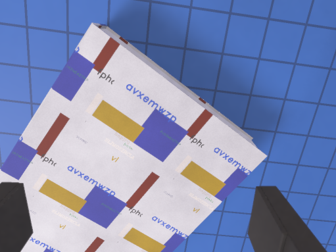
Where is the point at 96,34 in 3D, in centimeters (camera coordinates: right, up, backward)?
(-4.4, 5.8, -14.8)

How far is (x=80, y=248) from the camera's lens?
213mm

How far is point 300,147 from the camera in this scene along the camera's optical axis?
213 millimetres

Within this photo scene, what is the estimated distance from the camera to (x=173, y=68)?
188 millimetres

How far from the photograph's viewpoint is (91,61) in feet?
0.505

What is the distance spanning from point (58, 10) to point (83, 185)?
0.133 m

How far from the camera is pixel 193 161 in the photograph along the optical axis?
181 mm

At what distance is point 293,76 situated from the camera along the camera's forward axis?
0.189 metres

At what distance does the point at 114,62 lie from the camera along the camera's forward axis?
0.506ft

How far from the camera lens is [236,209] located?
0.238 m

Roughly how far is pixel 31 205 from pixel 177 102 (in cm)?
14.3

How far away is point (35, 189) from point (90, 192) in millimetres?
42

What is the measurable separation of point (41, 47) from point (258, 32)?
16.8 cm

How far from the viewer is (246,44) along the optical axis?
0.592 ft

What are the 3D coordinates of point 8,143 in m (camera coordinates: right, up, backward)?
(-0.138, -0.015, -0.213)

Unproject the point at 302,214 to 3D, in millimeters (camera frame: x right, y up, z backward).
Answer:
(136, -89, -241)
